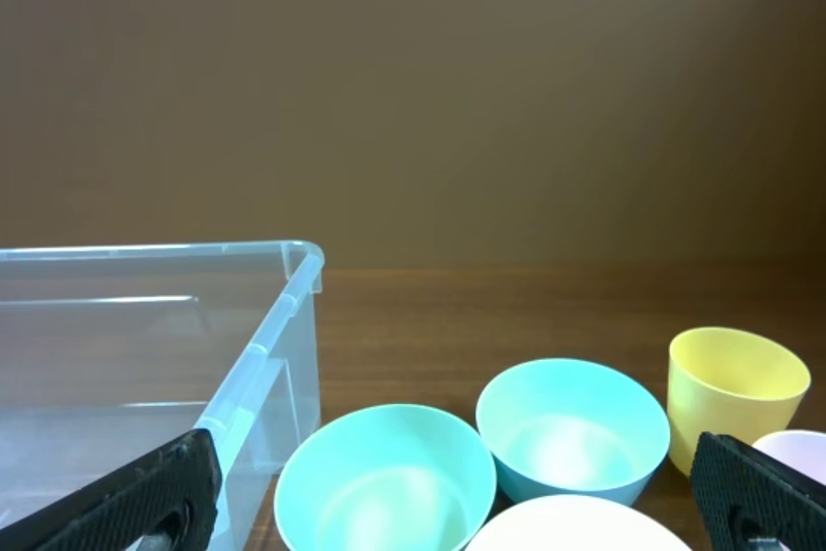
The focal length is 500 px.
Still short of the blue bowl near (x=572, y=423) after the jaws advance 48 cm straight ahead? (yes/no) No
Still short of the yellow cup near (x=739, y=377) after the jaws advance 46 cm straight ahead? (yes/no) No
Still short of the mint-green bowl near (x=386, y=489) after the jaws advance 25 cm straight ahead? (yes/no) No
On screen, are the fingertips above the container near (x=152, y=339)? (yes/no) No.
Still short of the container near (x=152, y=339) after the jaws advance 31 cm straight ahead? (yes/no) No
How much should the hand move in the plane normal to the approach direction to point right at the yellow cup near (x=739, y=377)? To line the gripper up with the yellow cup near (x=739, y=377) in its own frame, it should move 0.184 m to the right and 0.134 m down.
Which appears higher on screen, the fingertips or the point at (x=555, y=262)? The point at (x=555, y=262) is higher in the picture.
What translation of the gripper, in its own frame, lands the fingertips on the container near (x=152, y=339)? The TCP reaches the container near (x=152, y=339) after a tool-frame translation of 0.236 m to the left, 0.124 m down and 0.238 m forward.
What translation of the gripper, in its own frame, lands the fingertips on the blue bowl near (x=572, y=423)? Using the gripper's own axes, the move from the fingertips to the blue bowl near (x=572, y=423) is 0.076 m to the right, 0.183 m down and 0.218 m forward.
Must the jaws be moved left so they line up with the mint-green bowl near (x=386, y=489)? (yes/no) Yes
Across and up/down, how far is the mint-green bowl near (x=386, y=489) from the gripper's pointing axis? Go 0.053 m to the left and 0.185 m down.
